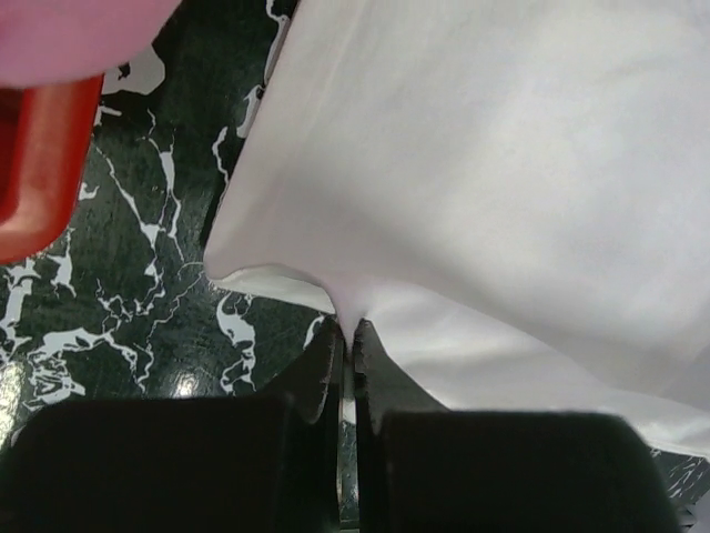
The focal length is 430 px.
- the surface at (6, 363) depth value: 8.1 in
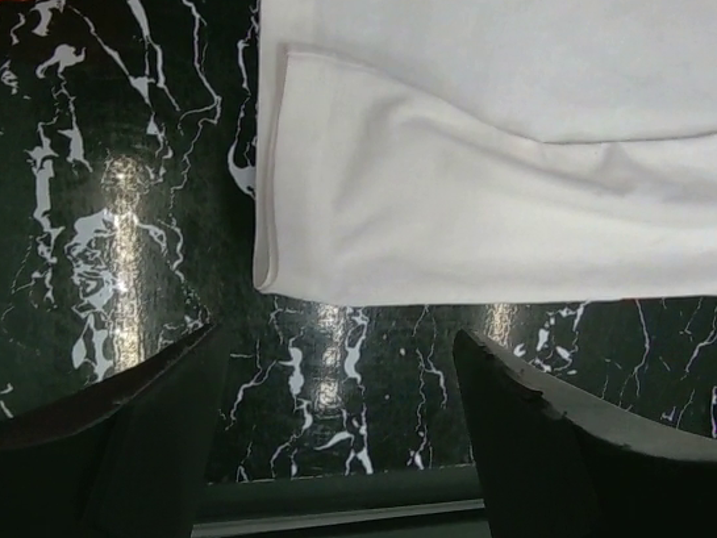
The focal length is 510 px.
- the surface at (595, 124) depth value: 11.7 in
